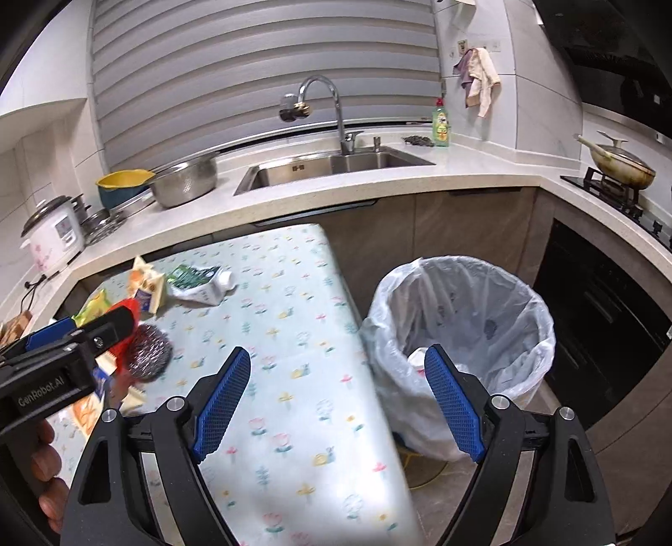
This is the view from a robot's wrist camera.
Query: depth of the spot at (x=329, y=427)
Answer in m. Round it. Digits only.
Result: 0.21
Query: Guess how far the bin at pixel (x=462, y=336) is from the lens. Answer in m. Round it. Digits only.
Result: 0.46
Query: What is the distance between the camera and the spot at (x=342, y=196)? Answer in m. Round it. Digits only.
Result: 0.56
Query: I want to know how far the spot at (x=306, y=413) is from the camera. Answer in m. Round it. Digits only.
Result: 0.22
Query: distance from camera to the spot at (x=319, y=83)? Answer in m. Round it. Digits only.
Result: 0.88
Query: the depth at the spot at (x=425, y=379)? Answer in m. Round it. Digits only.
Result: 0.23
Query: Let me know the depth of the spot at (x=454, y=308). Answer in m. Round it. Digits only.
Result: 0.45
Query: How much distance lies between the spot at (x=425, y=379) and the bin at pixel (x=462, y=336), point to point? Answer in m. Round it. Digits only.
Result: 0.28
